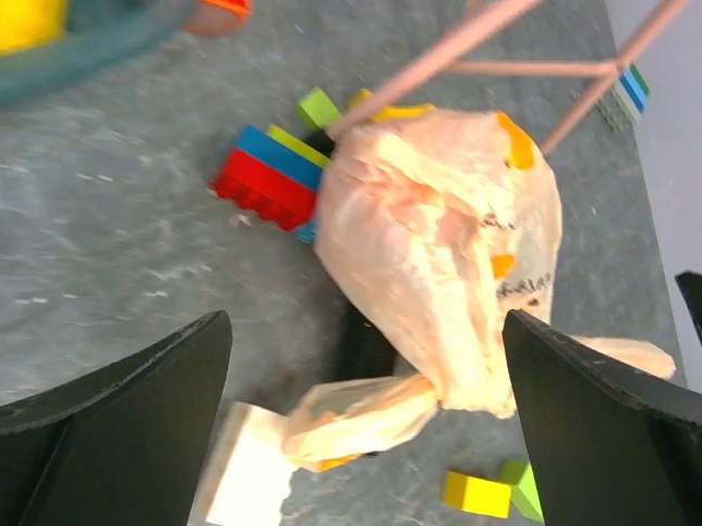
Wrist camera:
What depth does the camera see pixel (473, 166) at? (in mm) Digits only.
261
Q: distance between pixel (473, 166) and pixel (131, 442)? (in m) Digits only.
0.221
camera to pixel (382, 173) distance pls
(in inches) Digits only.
9.8
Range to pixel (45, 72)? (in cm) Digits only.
19.9
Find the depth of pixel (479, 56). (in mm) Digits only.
488
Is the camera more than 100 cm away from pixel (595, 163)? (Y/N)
N
